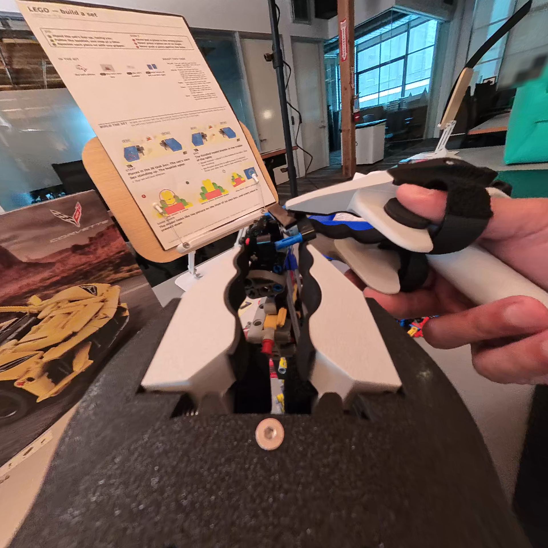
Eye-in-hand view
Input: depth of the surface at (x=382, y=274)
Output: Somewhere near 14.4 cm.
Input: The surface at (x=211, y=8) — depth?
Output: Roughly 324.7 cm.
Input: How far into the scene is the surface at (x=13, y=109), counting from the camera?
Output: Somewhere near 255.1 cm.
